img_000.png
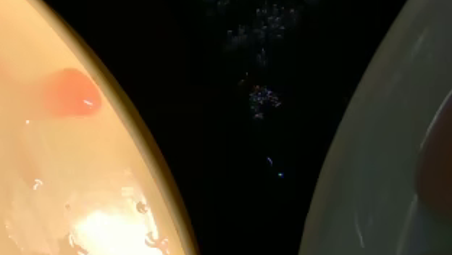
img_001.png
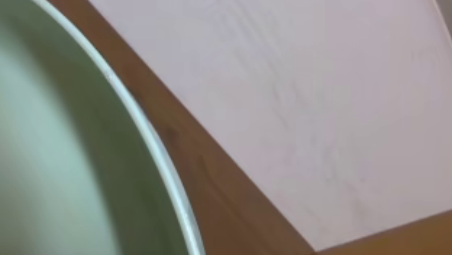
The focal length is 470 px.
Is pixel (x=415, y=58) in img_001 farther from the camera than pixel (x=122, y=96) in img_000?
yes
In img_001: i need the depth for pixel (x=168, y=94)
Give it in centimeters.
67.4
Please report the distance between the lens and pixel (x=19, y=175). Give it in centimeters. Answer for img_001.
11.5
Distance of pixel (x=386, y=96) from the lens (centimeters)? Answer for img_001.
68.3
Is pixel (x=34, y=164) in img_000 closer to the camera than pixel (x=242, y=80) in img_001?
yes
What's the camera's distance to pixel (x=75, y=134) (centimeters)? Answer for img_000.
10.7
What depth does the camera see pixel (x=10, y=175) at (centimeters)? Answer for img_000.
11.3
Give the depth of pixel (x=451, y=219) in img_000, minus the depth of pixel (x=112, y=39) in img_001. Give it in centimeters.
-51.1
